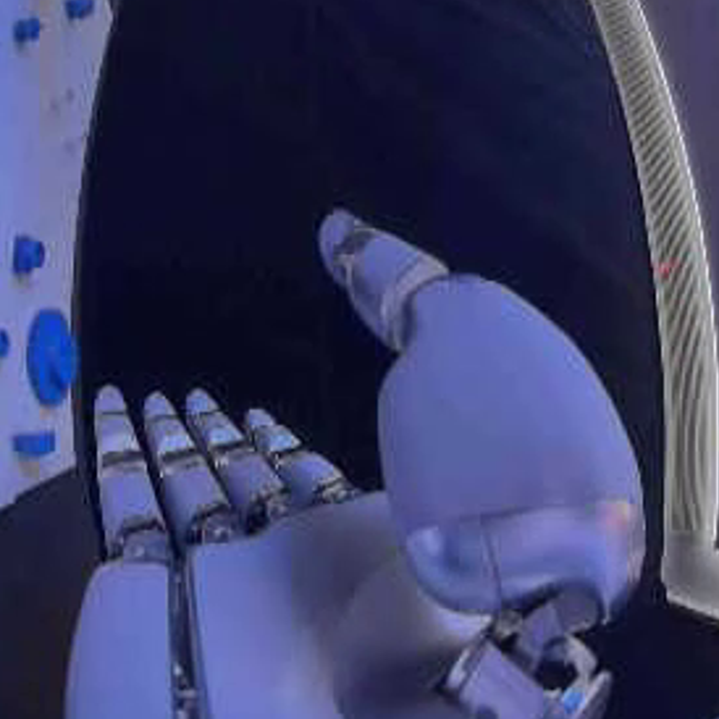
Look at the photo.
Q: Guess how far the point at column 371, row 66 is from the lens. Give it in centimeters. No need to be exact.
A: About 65 centimeters
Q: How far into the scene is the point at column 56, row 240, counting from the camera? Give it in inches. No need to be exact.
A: About 9 inches
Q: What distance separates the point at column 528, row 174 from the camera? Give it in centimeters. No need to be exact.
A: About 74 centimeters
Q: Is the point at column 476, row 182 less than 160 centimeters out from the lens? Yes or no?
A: Yes
